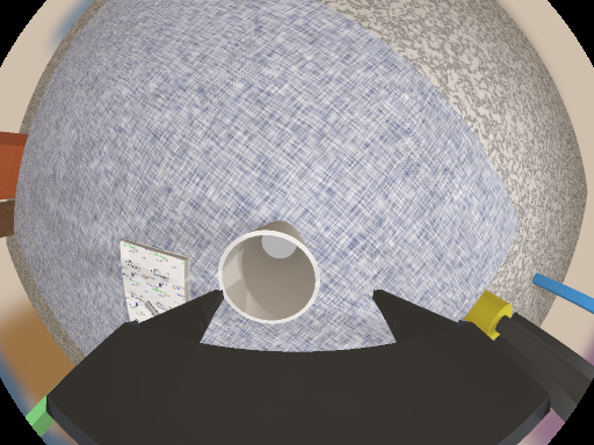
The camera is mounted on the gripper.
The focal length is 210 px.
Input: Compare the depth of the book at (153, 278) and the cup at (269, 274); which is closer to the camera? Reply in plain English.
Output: Of the book at (153, 278) and the cup at (269, 274), the camera is closer to the cup.
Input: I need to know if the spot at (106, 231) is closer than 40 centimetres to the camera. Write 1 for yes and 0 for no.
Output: 1
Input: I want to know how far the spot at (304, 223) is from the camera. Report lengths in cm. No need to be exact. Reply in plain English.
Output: The range from the camera to the spot at (304, 223) is 24 centimetres.
